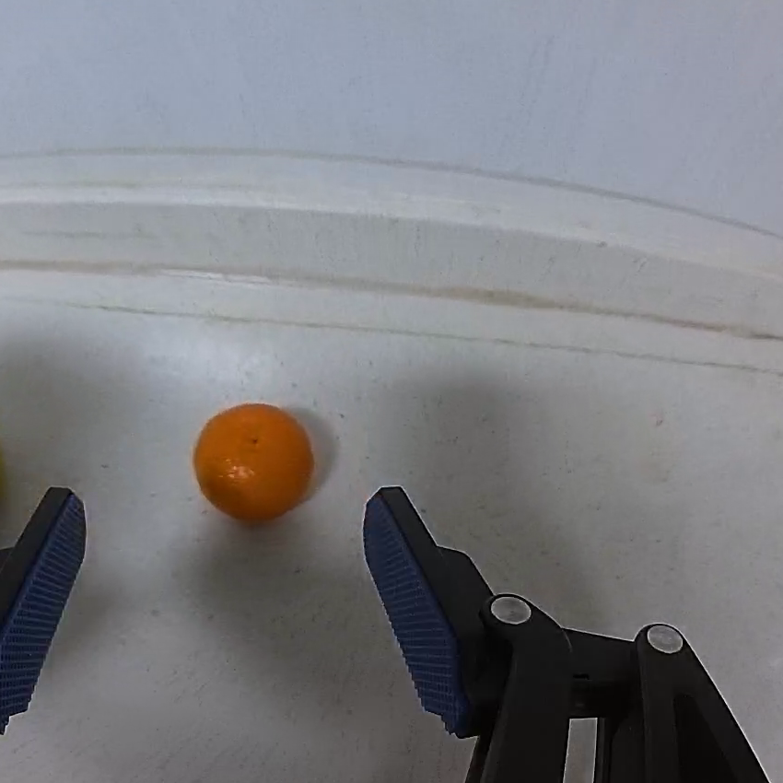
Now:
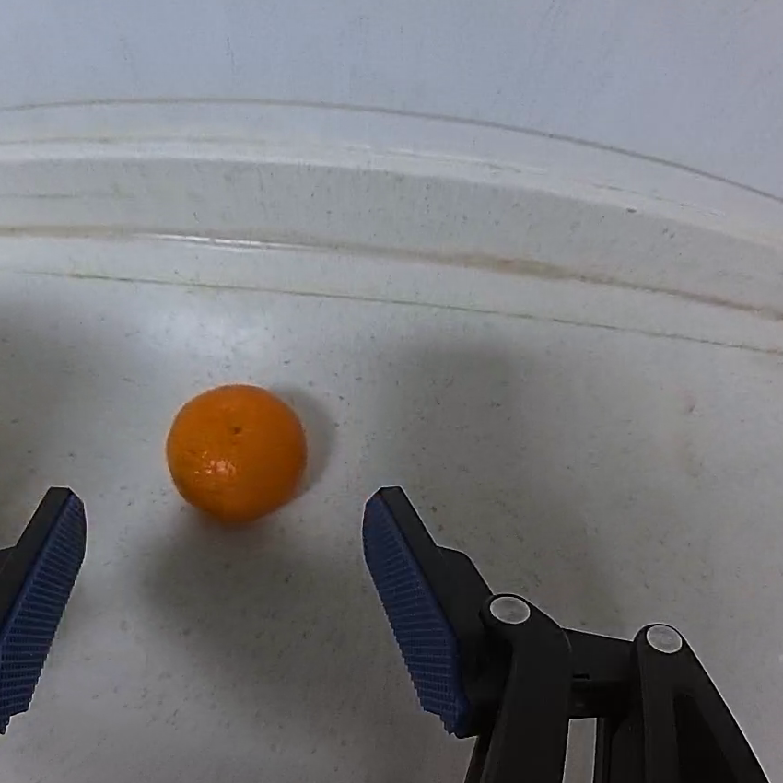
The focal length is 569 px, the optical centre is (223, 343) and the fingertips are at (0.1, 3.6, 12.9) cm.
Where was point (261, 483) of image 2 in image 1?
[275, 487]
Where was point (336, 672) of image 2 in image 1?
[342, 670]
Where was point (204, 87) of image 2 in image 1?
[220, 139]
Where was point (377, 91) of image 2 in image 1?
[374, 143]
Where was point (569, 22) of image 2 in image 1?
[548, 76]
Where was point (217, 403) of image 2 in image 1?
[237, 418]
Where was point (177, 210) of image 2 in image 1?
[195, 249]
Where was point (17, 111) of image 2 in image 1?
[48, 156]
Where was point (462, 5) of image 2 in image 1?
[451, 64]
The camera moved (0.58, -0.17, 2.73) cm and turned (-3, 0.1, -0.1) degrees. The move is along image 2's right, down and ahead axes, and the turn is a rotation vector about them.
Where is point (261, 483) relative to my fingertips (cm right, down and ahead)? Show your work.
Same point in image 1: (275, 487)
Lens distortion: small
Corrected for the turn = (275, 487) rotated by (3, -0.1, 0.1) degrees = (273, 456)
Parallax in y = 456 - 483 = -27 px
Pixels from centre = 456 - 343 = 113 px
Depth = (focal length * move down - pixels from centre * move ahead) / parallax = (569 * (-0.17) - 113 * 2.73) / (-27) = (-96.73 - 308.49) / (-27) = -405.22 / (-27) = 15.0 cm
Right of the camera = (x - centre x) * depth / focal length = (261 - 223) * 15.0 / 569 = 1.0 cm
Down from the camera = (y - centre y) * depth / focal length = (483 - 343) * 15.0 / 569 = 3.7 cm
Offset = (right, down, depth) - fingertips = (1.0, 3.7, 15.0) - (0.1, 3.6, 12.9) = (0.9, 0.1, 2.1) cm
Would the fingertips close on that exact spot? no
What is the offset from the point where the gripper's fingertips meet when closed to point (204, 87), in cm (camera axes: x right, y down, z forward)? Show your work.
Same point in image 1: (220, 139)
Lens distortion: too large to triangulate
Depth: about 21.2 cm
Right of the camera: about -0.7 cm
Down from the camera: about -10.3 cm
Offset = (right, down, depth) - fingertips = (-0.7, -10.3, 21.2) - (0.1, 3.6, 12.9) = (-0.8, -13.9, 8.3) cm
Would the fingertips close on that exact spot? no
